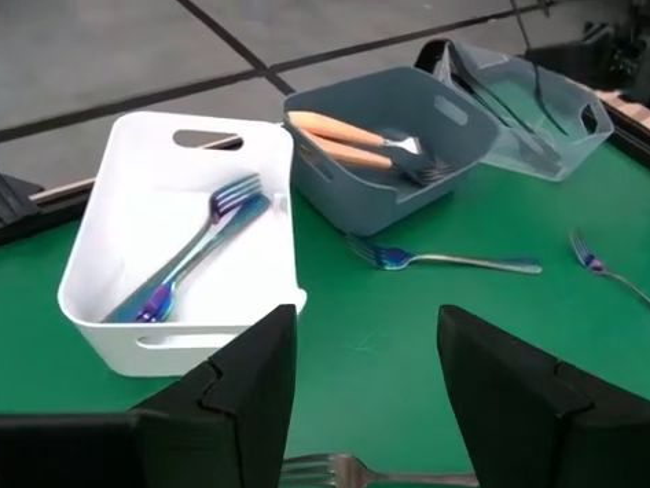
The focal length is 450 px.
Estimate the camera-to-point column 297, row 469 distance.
Roughly 27.6 cm from the viewpoint.
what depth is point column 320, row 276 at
The camera is 38.7 cm from point column 320, row 276.
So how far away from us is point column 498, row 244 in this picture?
Maybe 45.6 cm.
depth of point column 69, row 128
Estimated at 167.4 cm.
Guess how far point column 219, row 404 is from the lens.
Approximately 6.0 cm.
